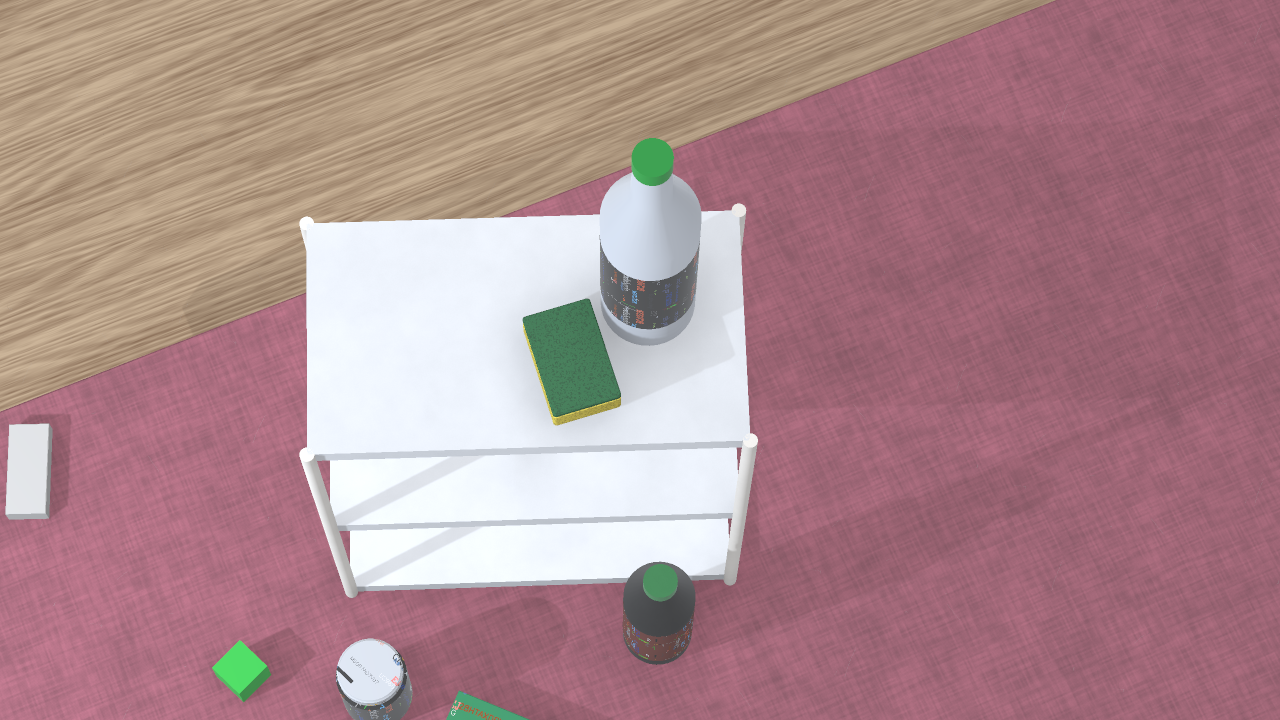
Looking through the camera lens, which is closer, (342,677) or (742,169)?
(342,677)

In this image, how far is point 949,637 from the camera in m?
2.797

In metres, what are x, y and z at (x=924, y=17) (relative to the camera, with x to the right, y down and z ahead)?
(0.361, -0.435, 3.852)

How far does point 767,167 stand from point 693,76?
0.896m

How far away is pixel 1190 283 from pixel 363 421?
91.2 centimetres

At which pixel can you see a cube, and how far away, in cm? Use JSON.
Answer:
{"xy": [241, 671], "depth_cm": 274.5}

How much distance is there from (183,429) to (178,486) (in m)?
0.056

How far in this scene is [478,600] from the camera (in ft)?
9.200

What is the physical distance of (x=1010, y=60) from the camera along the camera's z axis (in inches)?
117.46

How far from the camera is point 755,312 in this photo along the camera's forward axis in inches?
114.05

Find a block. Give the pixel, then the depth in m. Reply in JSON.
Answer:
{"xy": [29, 471], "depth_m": 2.820}

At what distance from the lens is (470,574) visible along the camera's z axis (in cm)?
279.4

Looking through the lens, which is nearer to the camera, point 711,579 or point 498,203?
point 711,579

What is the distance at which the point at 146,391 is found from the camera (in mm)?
2866

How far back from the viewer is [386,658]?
8.795 feet

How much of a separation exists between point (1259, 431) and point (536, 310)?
31.58 inches

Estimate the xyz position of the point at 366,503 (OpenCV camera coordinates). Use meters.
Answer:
(-0.234, 0.123, 2.597)

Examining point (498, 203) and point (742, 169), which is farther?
point (498, 203)

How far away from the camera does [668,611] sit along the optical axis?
264.8 cm
